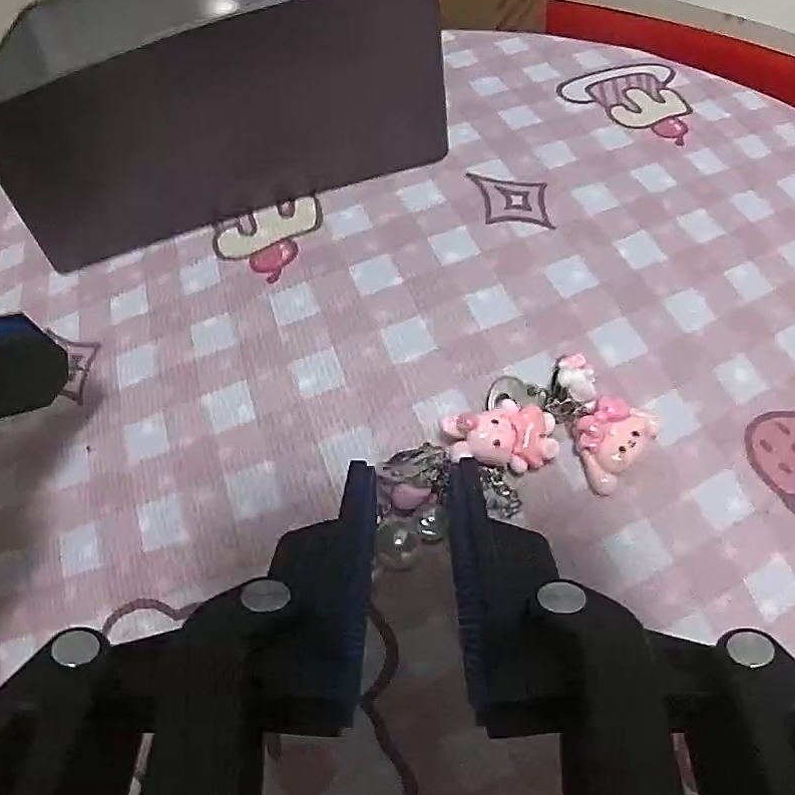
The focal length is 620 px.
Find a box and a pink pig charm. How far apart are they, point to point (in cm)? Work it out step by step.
Box: at (236, 75), depth ~ 15.6 cm
Pink pig charm: at (502, 437), depth ~ 13.5 cm
Difference in the image plane ~ 11.6 cm
Depth difference = 15.6 - 13.5 = 2.1 cm
Distance = sqrt(difference in the image plane**2 + depth difference**2) = sqrt(11.6**2 + 2.1**2) = 11.8 cm
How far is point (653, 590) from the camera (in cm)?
11.5
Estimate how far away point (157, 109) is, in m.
0.15
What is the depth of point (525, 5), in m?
0.85
